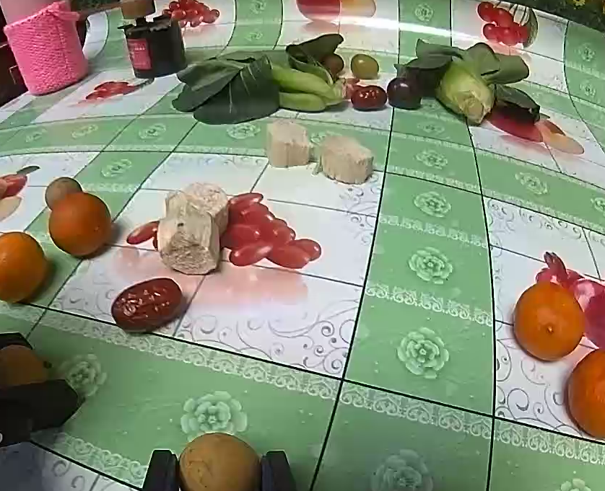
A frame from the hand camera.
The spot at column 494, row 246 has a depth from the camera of 0.211 metres.
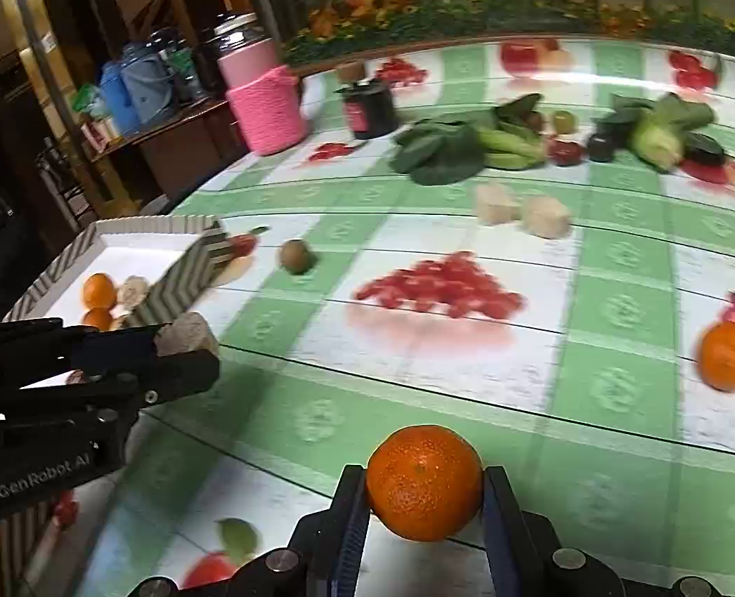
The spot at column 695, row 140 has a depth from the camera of 0.272 metres.
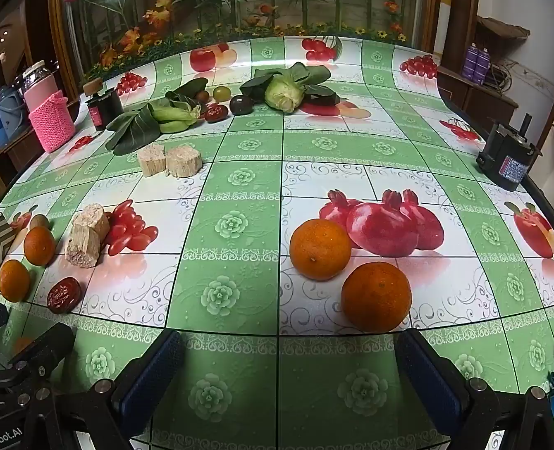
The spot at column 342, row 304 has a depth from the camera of 0.110 metres.
